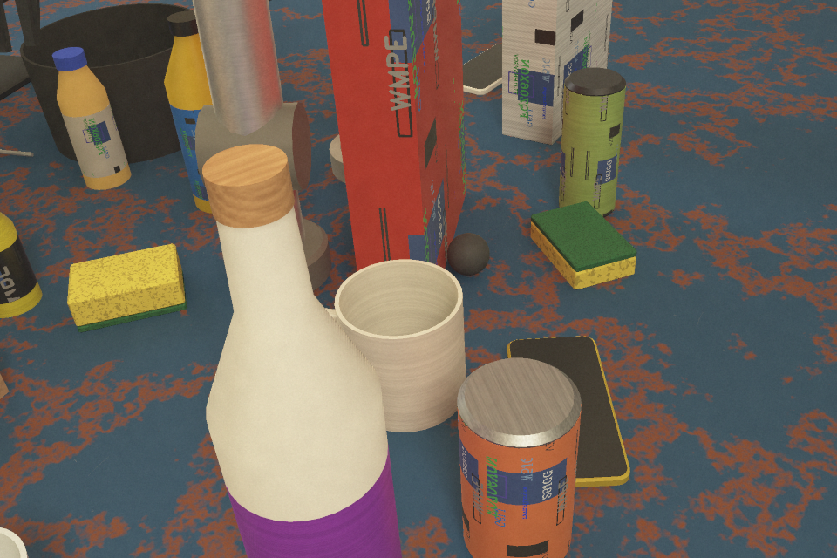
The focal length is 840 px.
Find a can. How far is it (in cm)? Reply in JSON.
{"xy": [591, 138], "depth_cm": 73.8}
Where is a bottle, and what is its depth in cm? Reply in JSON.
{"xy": [90, 121], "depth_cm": 85.5}
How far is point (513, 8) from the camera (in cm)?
85.1
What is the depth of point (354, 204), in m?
0.634
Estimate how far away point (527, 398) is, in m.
0.445
